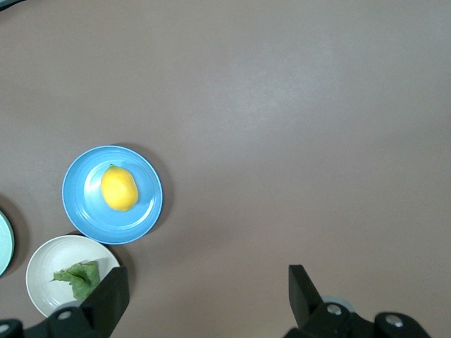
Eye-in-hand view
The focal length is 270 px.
- Standing equally far from each, which of the blue plate at x=108, y=225 or the lemon would call for the longer focal length to fill the shot?
= the lemon
- If you slide a card upward over the picture from the bottom, which of the lettuce or the lemon disappears later?
= the lemon
- Would you be wrong to say the blue plate at x=108, y=225 is in neither the centre nor the left of the picture?
= yes
- Claim one: the blue plate at x=108, y=225 is bigger than the lemon. Claim two: the lemon is bigger than the blue plate at x=108, y=225. Which claim is false, claim one or claim two?
= claim two
